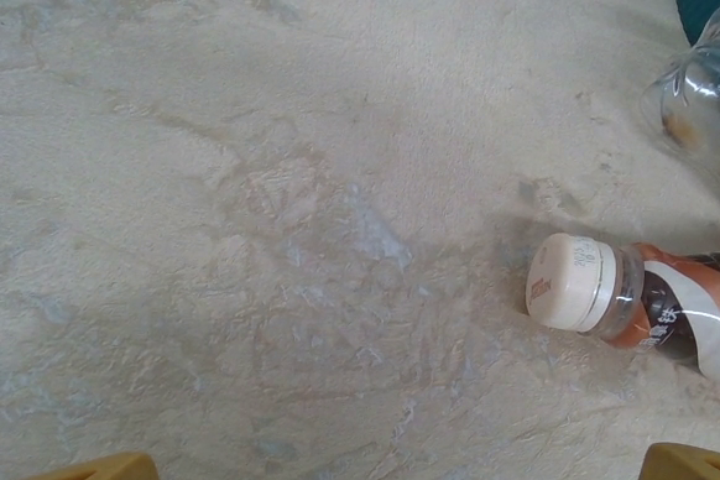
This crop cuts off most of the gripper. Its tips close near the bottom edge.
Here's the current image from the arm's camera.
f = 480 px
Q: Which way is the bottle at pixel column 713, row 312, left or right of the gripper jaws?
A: right
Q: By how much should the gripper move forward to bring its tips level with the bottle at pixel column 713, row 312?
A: around 64 mm
